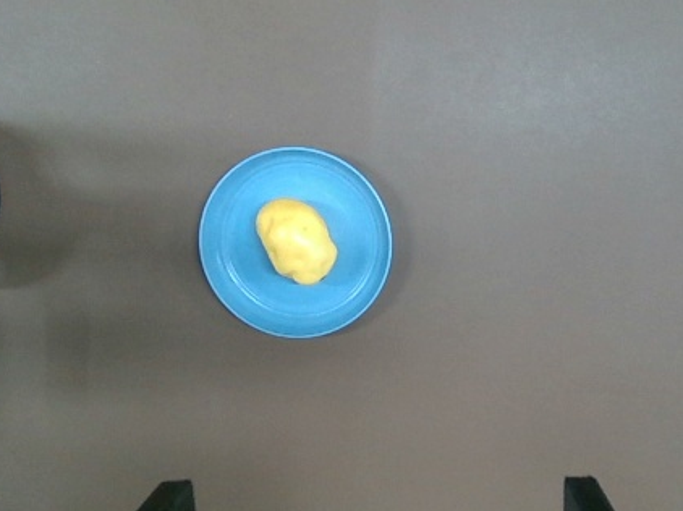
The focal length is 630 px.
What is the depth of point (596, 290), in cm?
67.6
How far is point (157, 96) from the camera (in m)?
0.64
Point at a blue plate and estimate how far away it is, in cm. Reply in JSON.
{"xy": [272, 303], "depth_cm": 66.5}
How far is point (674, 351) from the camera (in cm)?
68.8
